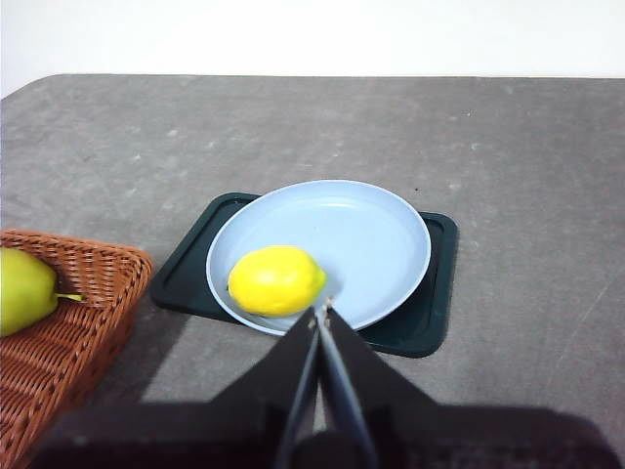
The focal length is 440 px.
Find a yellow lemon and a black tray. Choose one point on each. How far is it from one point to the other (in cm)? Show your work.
Yellow lemon: at (275, 279), depth ≈ 33.6 cm
Black tray: at (430, 323), depth ≈ 34.6 cm
Difference across the image ≈ 12.5 cm
Depth difference = 34.6 - 33.6 = 1.0 cm
Straight-line distance = √(difference across the image² + depth difference²) = √(12.5² + 1.0²) = 12.5 cm
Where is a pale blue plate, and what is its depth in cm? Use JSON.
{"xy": [371, 235], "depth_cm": 42.1}
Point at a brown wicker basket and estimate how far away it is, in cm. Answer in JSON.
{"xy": [68, 333], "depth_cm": 38.8}
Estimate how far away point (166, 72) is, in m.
0.844
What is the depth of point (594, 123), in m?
0.539
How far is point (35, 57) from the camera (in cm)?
91.3
